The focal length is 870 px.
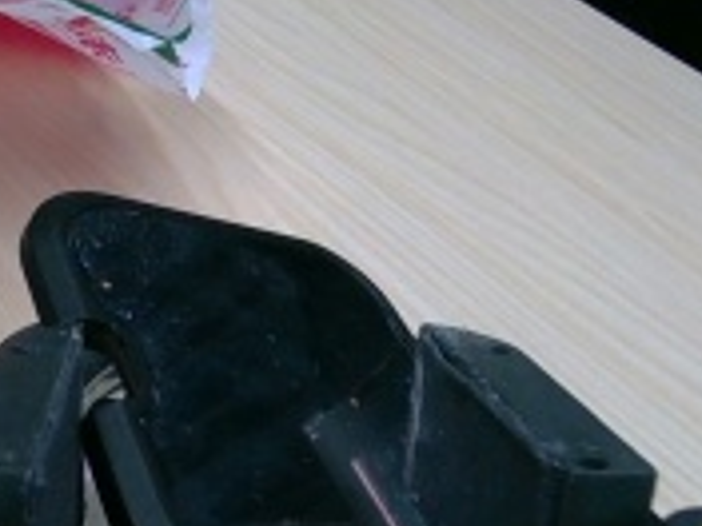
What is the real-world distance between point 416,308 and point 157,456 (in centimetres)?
20.3

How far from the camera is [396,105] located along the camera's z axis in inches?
16.17

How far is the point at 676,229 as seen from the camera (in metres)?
0.408

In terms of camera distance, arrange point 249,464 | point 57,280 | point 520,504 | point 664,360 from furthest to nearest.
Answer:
point 664,360
point 57,280
point 249,464
point 520,504

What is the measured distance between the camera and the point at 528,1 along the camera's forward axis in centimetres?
55.6

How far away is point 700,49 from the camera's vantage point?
184.4cm

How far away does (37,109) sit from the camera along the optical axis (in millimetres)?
323

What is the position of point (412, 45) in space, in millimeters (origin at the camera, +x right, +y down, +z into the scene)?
(28, -109, 462)

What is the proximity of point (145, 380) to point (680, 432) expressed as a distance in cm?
23.0

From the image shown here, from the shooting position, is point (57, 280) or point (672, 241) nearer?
point (57, 280)

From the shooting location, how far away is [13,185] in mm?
287

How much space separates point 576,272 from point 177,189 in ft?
0.514

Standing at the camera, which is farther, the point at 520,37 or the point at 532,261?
the point at 520,37

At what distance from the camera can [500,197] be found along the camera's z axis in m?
0.381

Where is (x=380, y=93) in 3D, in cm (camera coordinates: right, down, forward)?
(1.2, -7.7, 41.5)

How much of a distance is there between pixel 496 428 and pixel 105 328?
71mm

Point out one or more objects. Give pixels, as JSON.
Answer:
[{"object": "black flip lid", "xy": [229, 356]}]

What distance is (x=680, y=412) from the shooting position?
1.035 ft
